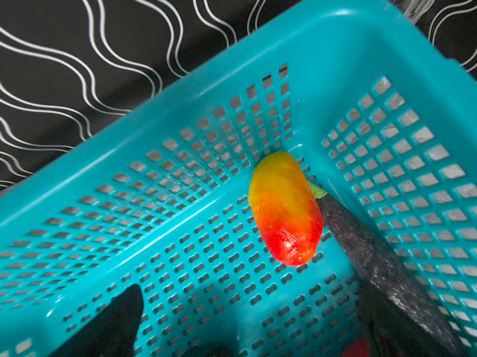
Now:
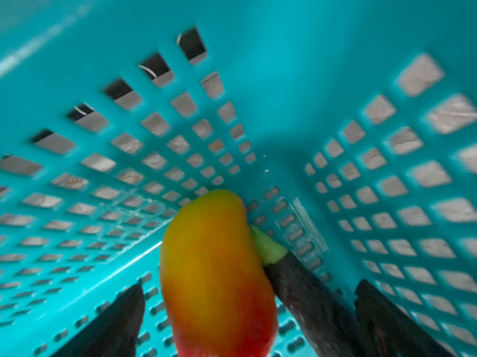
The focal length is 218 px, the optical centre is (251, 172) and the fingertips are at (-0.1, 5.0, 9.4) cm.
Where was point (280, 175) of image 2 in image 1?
[306, 149]
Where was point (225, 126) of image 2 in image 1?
[282, 113]
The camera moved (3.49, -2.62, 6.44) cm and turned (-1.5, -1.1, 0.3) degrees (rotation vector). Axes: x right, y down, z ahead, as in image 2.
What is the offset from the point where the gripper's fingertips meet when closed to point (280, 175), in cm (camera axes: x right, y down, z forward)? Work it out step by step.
In image 1: (306, 149)
Lens distortion: small
Without the rotation = (306, 149) rotated by (1.5, 1.1, -0.3) degrees = (311, 143)
Parallax in y = 143 − 175 = -32 px
Pixels from centre = 143 − 172 = -29 px
Depth = (focal length × move down − pixels from centre × move ahead) / parallax = (218 × (-2.62) − (-29) × 6.44) / (-32) = (-571.16 − (-186.76)) / (-32) = -384.4 / (-32) = 12.0 cm
Right of the camera = (x − centre x) × depth / focal length = (280 − 251) × 12.0 / 218 = 1.6 cm
Down from the camera = (y − centre y) × depth / focal length = (175 − 172) × 12.0 / 218 = 0.2 cm
From the fingertips = (right, down, depth) − fingertips = (1.6, 0.2, 12.0) − (-0.1, 5.0, 9.4) = (1.7, -4.8, 2.6) cm
If I closed now, would that point be between the fingertips? no
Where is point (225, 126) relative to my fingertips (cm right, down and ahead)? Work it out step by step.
In image 1: (282, 113)
Lens distortion: small
Without the rotation = (282, 113) rotated by (1.5, 1.1, -0.3) degrees = (286, 106)
Parallax in x = 286 − 225 = 61 px
Pixels from centre = 286 − 251 = 35 px
Depth = (focal length × move right − pixels from centre × move ahead) / parallax = (218 × 3.49 − 35 × 6.44) / 61 = (760.82 − 225.4) / 61 = 535.42 / 61 = 8.8 cm
Right of the camera ≈ -1.0 cm
Down from the camera ≈ -1.7 cm
From the fingertips = (right, down, depth) − fingertips = (-1.0, -1.7, 8.8) − (-0.1, 5.0, 9.4) = (-0.9, -6.7, -0.6) cm
If I closed now, would that point be between the fingertips? no
